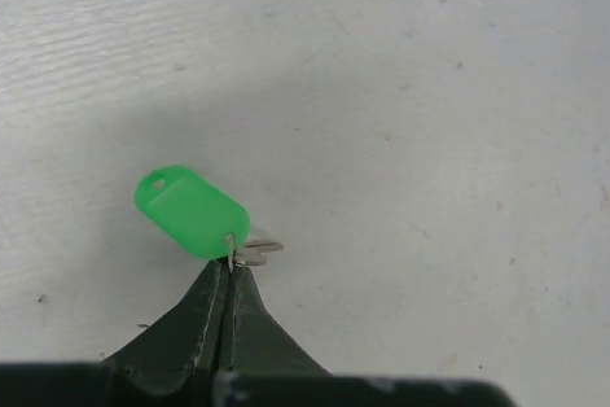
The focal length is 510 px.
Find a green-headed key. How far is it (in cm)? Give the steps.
Location: (188, 209)
Edge pixels: (185, 249), (225, 195)
Size in pixels = sqrt((225 - 185)**2 + (249 - 195)**2) = 67 px
Real size ~ 2.1 cm
Depth = focal length * real size / size in pixels = 510 * 2.1 / 67 = 16.0 cm
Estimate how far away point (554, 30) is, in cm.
20.3
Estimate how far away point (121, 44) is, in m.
0.173
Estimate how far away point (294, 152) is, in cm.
19.3
